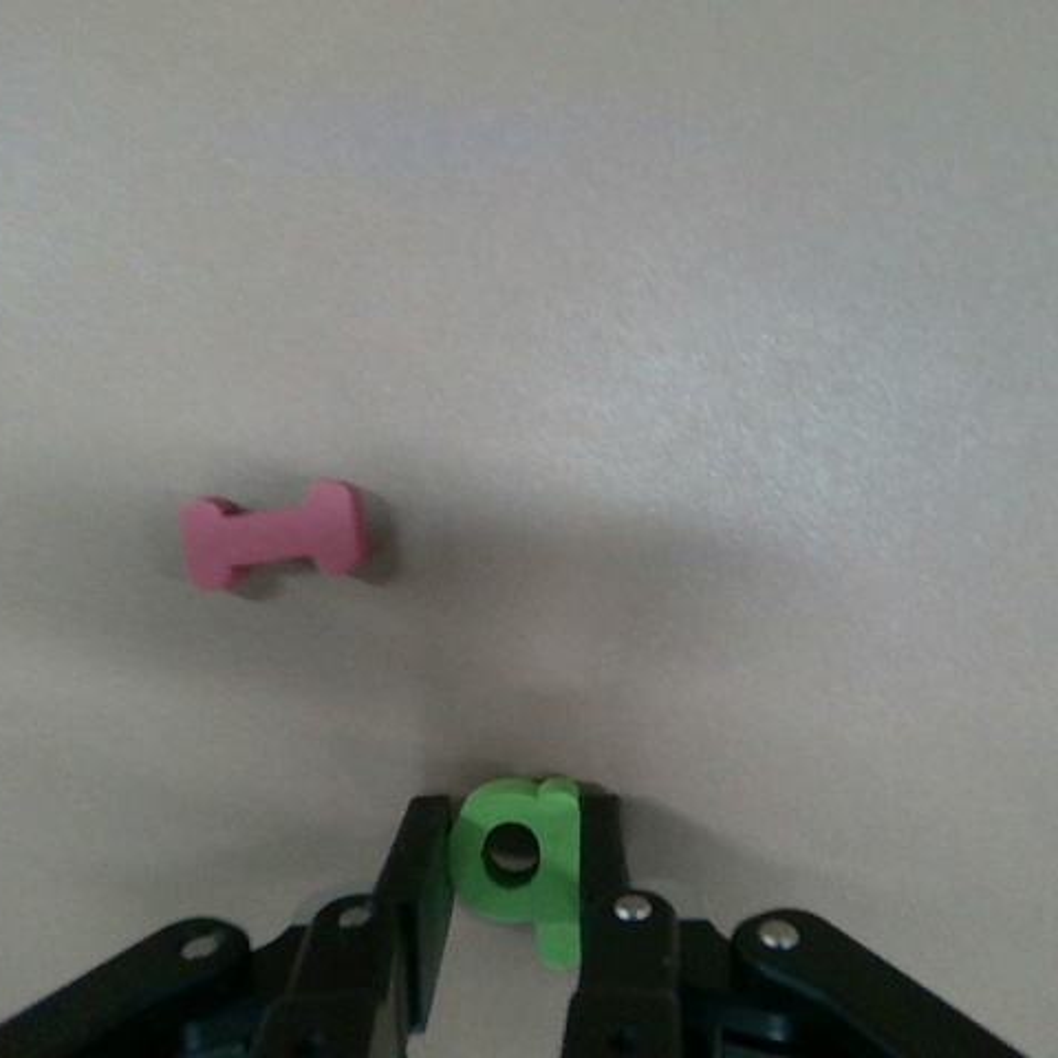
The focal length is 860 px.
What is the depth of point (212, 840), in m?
0.159
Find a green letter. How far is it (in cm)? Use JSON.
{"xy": [519, 862], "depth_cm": 15.5}
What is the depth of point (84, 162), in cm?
15.2
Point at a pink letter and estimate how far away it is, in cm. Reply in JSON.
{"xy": [274, 536], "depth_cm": 14.8}
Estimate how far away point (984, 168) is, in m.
0.152
